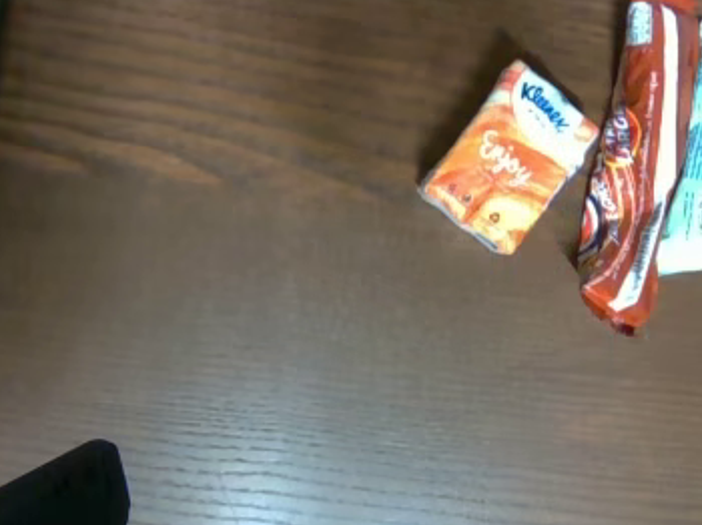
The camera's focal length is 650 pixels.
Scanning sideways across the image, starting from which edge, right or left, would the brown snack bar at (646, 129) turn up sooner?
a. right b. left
a. right

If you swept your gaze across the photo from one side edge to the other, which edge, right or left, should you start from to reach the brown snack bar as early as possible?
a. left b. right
b. right

